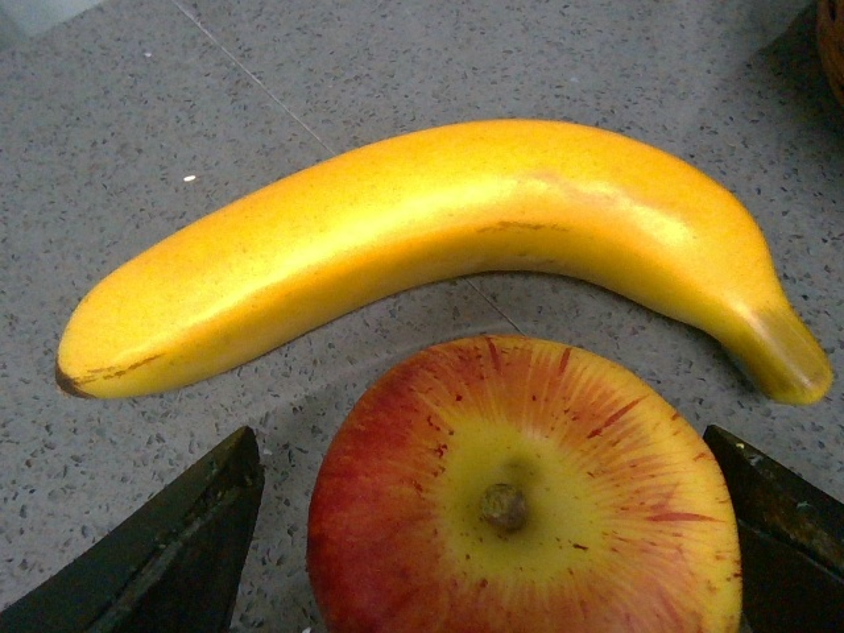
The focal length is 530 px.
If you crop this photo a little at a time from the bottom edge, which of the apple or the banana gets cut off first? the apple
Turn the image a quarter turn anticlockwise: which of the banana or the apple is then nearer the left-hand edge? the banana
